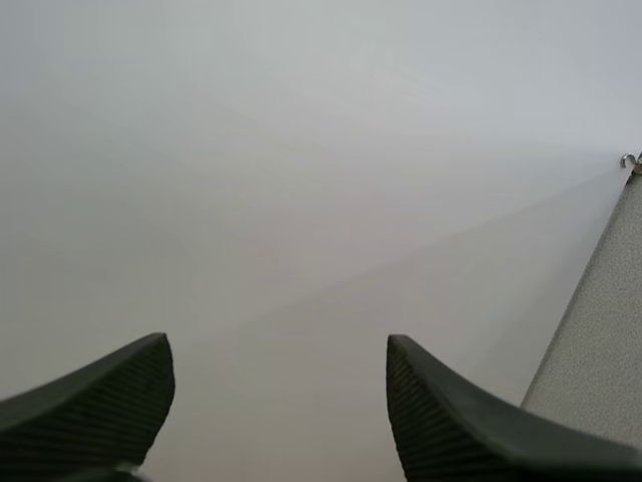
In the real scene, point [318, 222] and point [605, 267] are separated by 13.9 inches, point to point.
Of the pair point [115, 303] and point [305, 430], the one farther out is point [305, 430].
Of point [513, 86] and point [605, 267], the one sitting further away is point [605, 267].
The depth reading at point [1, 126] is 13.4 inches.
